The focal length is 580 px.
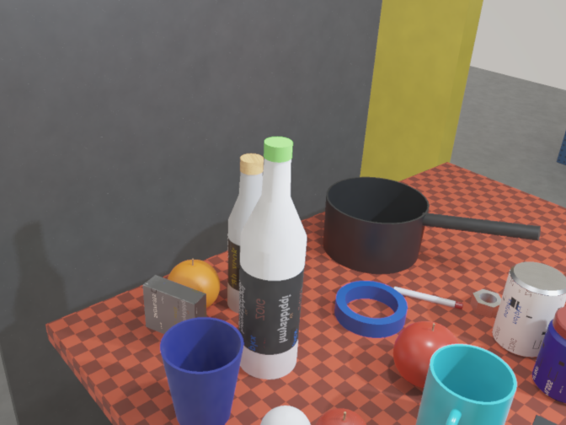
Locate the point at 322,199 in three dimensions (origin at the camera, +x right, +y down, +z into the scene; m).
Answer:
(0.103, -0.034, 1.531)

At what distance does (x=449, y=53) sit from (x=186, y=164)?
1.56 m

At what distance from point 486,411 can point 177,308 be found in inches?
15.21

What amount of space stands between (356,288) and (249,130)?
52.3 cm

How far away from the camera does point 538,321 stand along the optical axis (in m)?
0.75

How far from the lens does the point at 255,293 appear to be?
66.5 centimetres

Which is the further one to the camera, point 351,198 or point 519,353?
point 351,198

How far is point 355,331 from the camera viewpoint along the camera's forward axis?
806mm

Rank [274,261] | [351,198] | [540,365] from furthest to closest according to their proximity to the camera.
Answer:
1. [351,198]
2. [540,365]
3. [274,261]

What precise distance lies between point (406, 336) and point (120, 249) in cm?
65.2

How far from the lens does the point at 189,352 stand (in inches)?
26.28

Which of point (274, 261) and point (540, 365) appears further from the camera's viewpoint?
point (540, 365)

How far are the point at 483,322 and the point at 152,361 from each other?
0.47 metres

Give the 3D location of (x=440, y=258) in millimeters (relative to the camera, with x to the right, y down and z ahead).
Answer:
(267, 78, 992)

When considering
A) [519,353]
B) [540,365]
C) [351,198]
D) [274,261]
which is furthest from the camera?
[351,198]

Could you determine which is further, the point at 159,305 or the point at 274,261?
the point at 159,305

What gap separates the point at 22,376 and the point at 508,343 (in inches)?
34.68

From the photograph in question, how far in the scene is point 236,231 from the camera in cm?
77.0

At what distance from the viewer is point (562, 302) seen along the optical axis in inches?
29.27

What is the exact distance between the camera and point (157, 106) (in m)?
1.08

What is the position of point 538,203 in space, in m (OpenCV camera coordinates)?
(0.522, -0.018, 1.196)

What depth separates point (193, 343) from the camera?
26.24 inches

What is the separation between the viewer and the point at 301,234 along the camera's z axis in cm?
65.3
